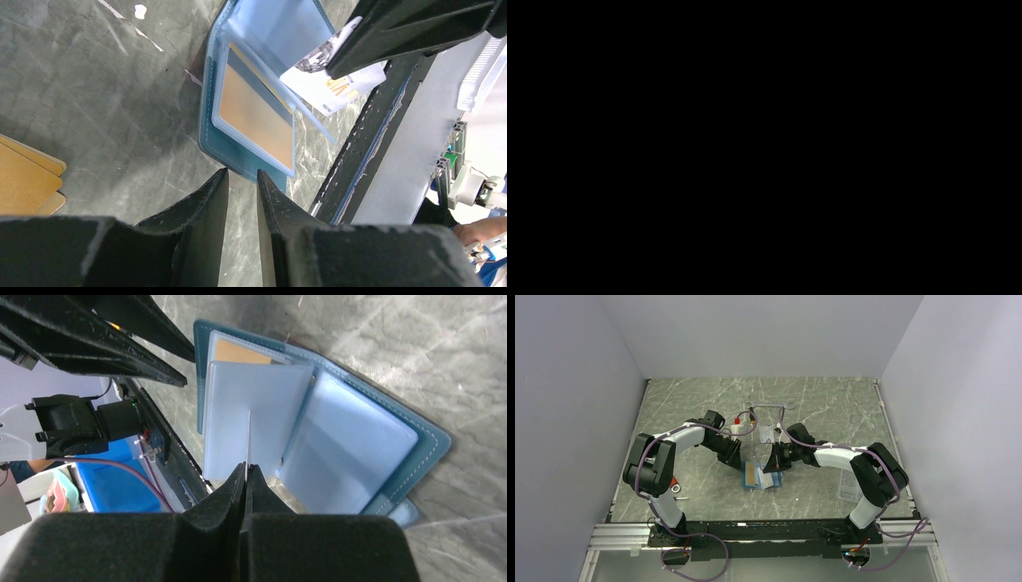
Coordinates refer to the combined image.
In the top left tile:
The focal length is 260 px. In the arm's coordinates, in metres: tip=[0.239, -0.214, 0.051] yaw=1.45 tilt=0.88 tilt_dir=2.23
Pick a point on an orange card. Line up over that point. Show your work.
Orange card: at (254, 110)
Spot straight below the gripper: (239, 173)
Gap right in the picture ≈ 0.020 m
Gap up in the picture ≈ 0.033 m
Picture right, in the arm's axes = (cos(yaw), sin(yaw)) = (cos(1.45), sin(1.45)) = (0.121, 0.993)
Picture up, in the arm's axes = (-sin(yaw), cos(yaw)) = (-0.993, 0.121)
Move = gap right · picture right + gap up · picture up = 0.020 · (0.121, 0.993) + 0.033 · (-0.993, 0.121) = (-0.030, 0.024) m
Goal = tip + move = (0.239, -0.214) + (-0.030, 0.024) = (0.209, -0.190) m
Distance to move = √((-0.030)² + 0.024²) = 0.038 m
Already lined up (within 0.02 m)? 0.038 ≥ 0.02, so no
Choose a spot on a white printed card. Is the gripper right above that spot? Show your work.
White printed card: at (335, 84)
Spot straight below the gripper: (239, 173)
Gap right in the picture ≈ 0.078 m
Gap up in the picture ≈ 0.048 m
Picture right, in the arm's axes = (cos(yaw), sin(yaw)) = (cos(1.45), sin(1.45)) = (0.121, 0.993)
Picture up, in the arm's axes = (-sin(yaw), cos(yaw)) = (-0.993, 0.121)
Move = gap right · picture right + gap up · picture up = 0.078 · (0.121, 0.993) + 0.048 · (-0.993, 0.121) = (-0.038, 0.083) m
Goal = tip + move = (0.239, -0.214) + (-0.038, 0.083) = (0.201, -0.131) m
Distance to move = √((-0.038)² + 0.083²) = 0.091 m
Lined up (within 0.02 m)? 0.091 ≥ 0.02, so no
